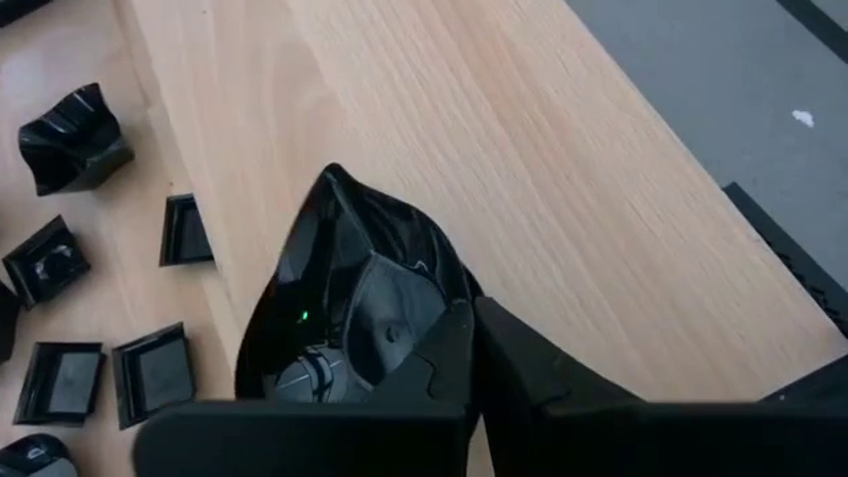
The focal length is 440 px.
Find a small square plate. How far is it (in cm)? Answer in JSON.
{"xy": [57, 398], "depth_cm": 35.6}
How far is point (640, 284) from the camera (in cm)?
15.9
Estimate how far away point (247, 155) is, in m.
0.216
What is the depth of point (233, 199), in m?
0.206
